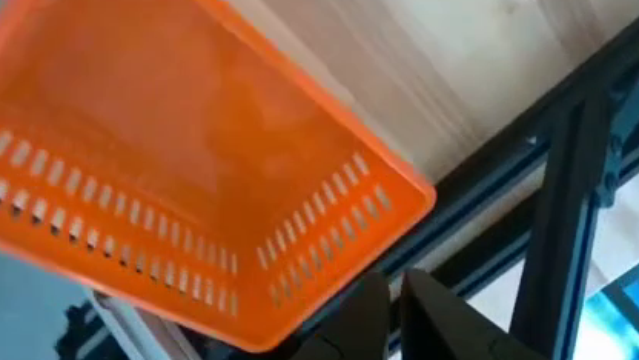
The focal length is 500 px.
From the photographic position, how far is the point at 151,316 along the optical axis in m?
0.278

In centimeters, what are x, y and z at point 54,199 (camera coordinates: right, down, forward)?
(-11.0, 0.8, 21.3)

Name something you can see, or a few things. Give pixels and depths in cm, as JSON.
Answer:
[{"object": "orange basket", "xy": [155, 191], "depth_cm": 24.3}]

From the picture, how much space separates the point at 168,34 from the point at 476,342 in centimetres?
17.6

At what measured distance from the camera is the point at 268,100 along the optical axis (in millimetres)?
229

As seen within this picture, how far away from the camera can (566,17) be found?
0.799 feet

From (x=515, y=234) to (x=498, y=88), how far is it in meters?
0.101

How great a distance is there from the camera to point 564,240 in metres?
0.212

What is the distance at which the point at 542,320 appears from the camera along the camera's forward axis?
0.196m

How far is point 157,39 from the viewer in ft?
0.668

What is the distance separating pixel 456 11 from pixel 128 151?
162mm

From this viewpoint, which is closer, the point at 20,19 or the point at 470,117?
the point at 20,19

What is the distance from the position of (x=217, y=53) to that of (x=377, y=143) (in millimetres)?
77

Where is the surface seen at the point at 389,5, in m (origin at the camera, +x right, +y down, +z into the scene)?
(0.031, -0.076, 0.222)

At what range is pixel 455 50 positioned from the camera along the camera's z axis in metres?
0.241

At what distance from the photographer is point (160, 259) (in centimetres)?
23.7

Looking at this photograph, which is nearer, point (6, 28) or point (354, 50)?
point (6, 28)

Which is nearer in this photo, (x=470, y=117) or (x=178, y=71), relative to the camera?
(x=178, y=71)
